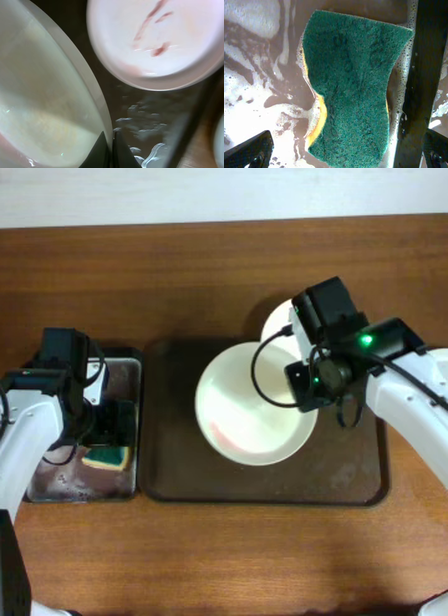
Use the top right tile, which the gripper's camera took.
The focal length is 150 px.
Estimate depth: the surface at (410, 159).
a: 141 mm
b: 300 mm
c: 637 mm
d: 66 mm
-> a
What depth does the camera see the green sponge at (348, 88) at?
a: 103 mm
b: 203 mm
-> a
How far from the camera would you say the surface at (281, 63) is?
a: 127 mm
b: 260 mm
-> a
